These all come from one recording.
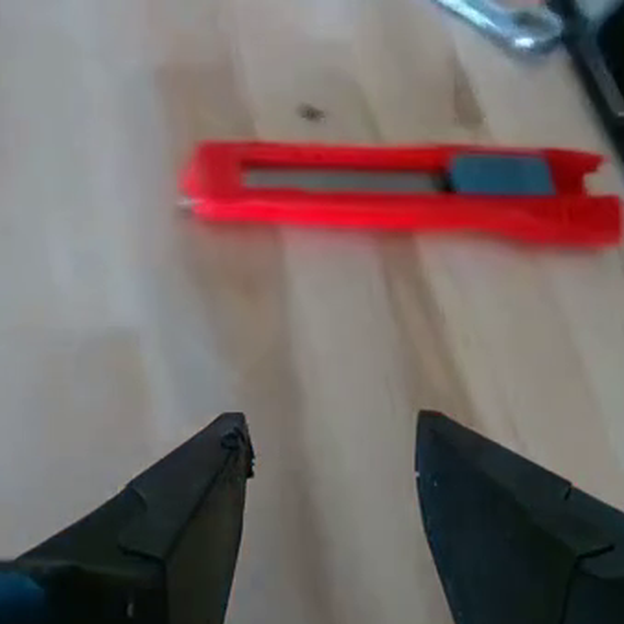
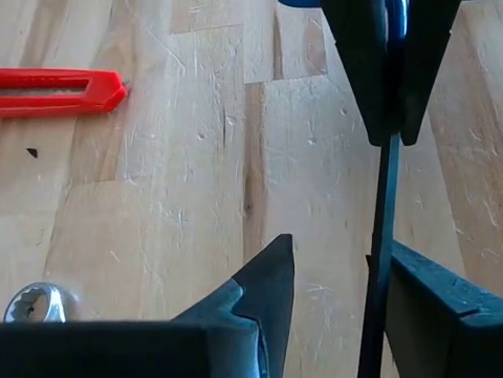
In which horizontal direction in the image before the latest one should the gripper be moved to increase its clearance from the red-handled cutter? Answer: left
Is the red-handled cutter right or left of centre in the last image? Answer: left
